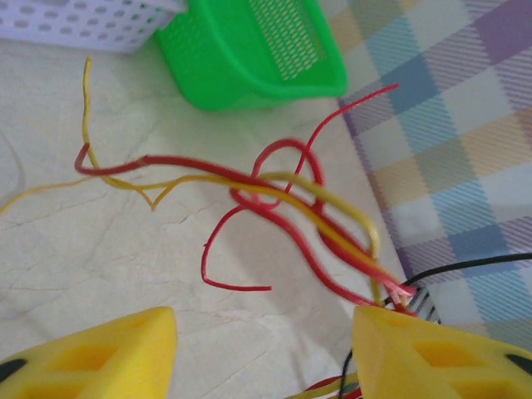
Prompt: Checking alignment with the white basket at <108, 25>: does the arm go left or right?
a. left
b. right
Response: a

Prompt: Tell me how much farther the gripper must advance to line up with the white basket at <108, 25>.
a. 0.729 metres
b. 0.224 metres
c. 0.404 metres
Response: b

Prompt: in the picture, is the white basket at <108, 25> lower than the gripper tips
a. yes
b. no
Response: b

